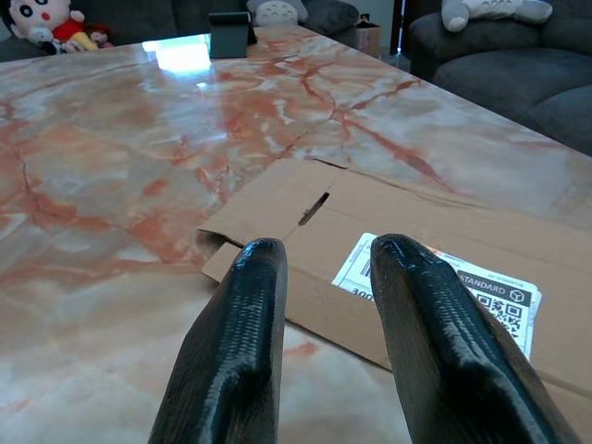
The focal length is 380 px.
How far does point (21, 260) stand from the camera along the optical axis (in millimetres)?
250

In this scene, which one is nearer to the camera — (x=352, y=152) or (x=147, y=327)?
(x=147, y=327)

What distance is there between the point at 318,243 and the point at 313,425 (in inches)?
4.13

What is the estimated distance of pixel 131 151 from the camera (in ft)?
1.207

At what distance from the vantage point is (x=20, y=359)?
18.9 centimetres

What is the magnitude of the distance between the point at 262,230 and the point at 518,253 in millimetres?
154

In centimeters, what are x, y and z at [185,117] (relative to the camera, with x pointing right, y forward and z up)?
(-13.0, 43.1, 11.9)

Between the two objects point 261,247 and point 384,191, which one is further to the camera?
point 384,191

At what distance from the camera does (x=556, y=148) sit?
1.083 feet

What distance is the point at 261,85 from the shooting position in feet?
1.667

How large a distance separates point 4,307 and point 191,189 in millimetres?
143

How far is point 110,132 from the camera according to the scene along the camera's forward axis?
0.411 m

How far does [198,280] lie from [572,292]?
20.3 cm

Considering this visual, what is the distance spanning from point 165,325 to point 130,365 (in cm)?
2.6

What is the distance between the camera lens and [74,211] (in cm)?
29.1

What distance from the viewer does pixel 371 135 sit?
36.7 cm

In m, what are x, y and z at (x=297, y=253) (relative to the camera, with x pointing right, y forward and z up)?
(-0.001, 0.227, -0.020)

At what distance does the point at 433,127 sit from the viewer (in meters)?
0.377

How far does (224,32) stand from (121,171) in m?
0.412

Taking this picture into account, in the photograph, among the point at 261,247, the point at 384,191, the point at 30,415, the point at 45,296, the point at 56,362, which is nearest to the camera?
the point at 261,247

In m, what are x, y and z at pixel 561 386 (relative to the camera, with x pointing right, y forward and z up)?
(0.111, 0.159, -0.070)

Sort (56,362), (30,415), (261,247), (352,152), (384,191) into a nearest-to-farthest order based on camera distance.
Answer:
1. (261,247)
2. (30,415)
3. (56,362)
4. (384,191)
5. (352,152)

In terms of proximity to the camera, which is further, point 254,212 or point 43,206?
point 43,206
